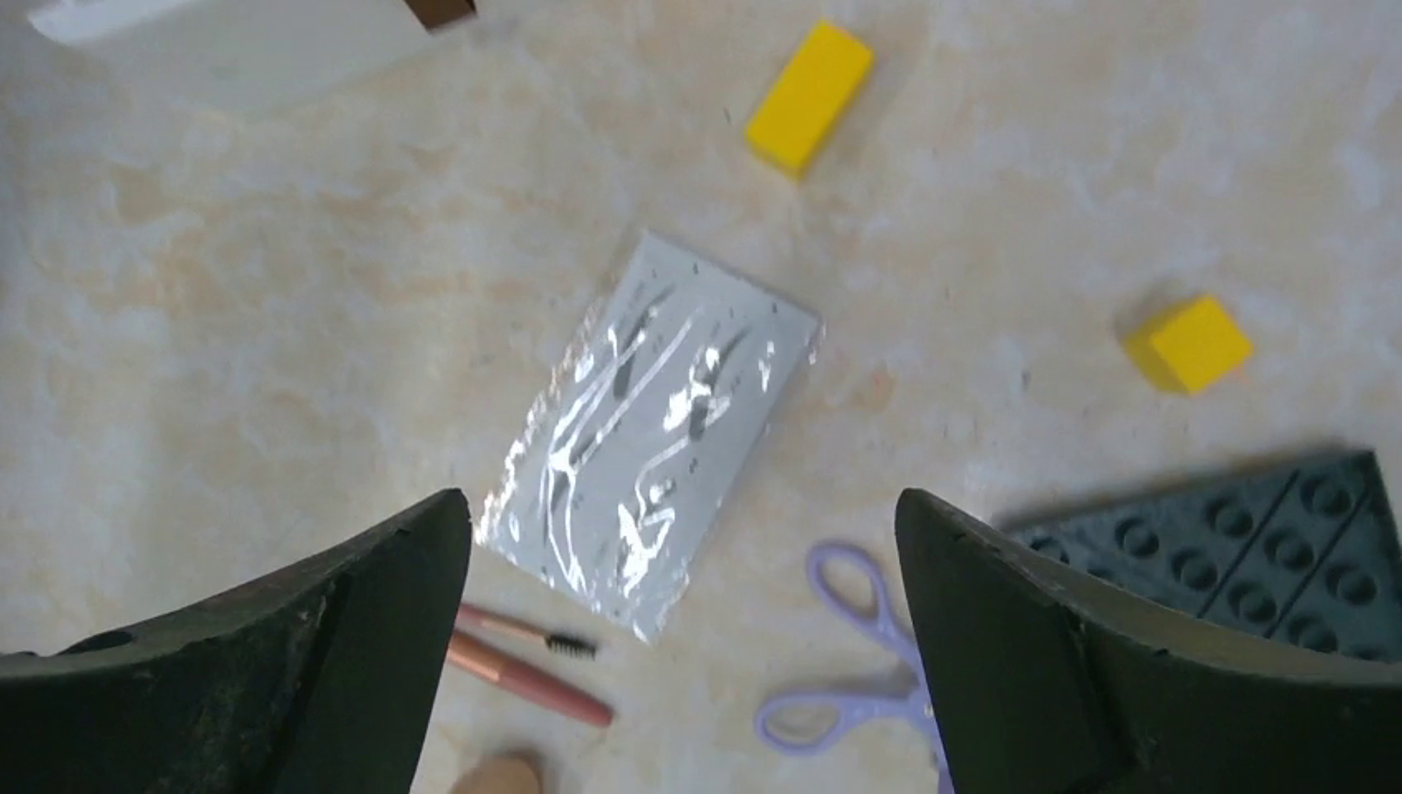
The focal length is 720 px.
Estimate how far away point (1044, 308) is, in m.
0.27
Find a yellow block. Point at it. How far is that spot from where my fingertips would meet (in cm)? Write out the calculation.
Where the fingertips would meet: pixel (682, 500), depth: about 14.9 cm
Yellow block: pixel (825, 73), depth: about 25.8 cm
Ahead = object depth - fingertip depth = 25.8 - 14.9 = 10.9 cm
Right of the fingertips: about 4.9 cm
Down from the fingertips: about -13.9 cm
Distance = sqrt(ahead^2 + right^2 + down^2) = sqrt(10.9^2 + 4.9^2 + (-13.9)^2) = 18.3 cm
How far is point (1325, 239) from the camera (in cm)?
25.7
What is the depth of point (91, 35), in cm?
24.7
